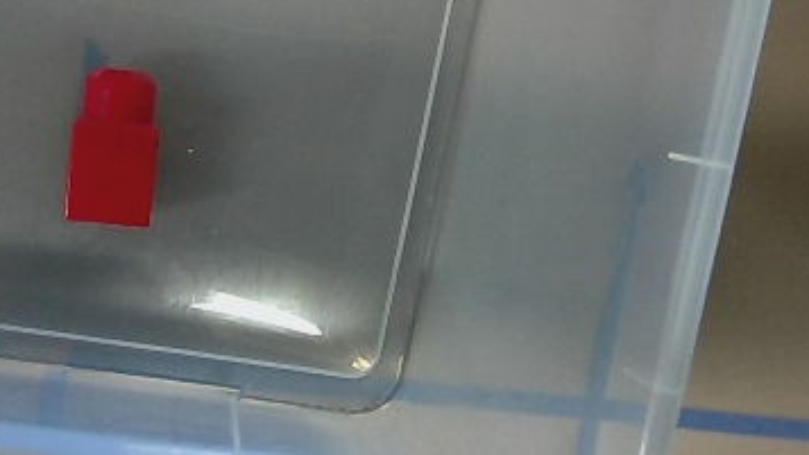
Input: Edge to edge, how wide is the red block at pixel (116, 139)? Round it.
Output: 0.03 metres
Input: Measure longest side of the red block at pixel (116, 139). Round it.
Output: 0.06 metres
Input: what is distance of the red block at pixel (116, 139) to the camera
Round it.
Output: 0.38 metres
